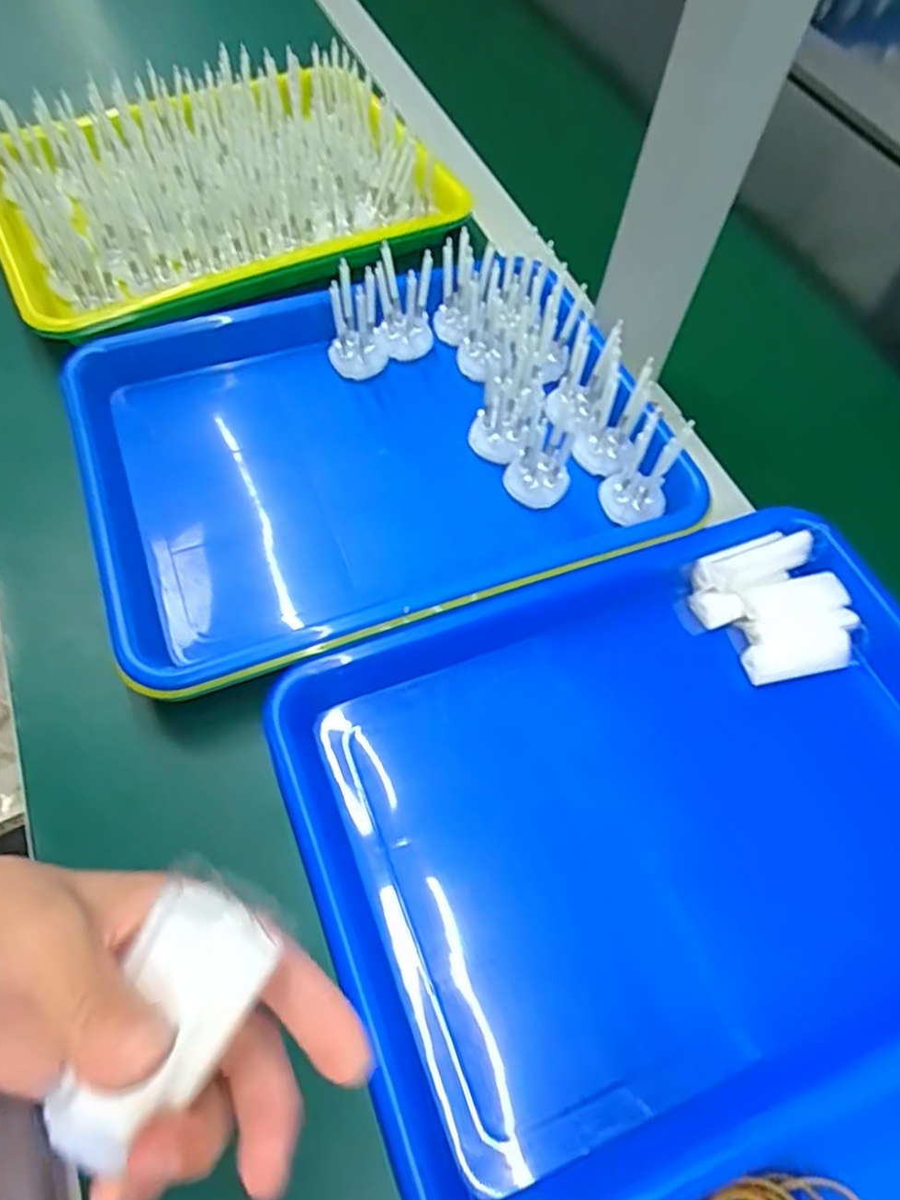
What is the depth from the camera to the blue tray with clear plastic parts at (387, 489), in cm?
42.1
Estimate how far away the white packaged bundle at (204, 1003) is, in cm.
19.9
